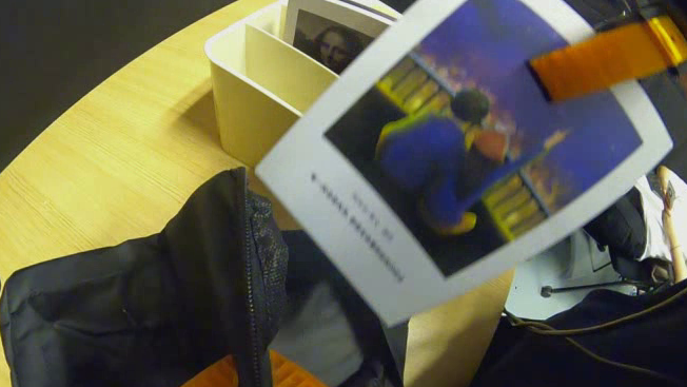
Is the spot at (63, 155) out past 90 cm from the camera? nope
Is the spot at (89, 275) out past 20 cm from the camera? yep
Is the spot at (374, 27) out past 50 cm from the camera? nope
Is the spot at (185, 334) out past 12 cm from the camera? yep
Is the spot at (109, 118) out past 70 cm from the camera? nope
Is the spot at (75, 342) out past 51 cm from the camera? nope
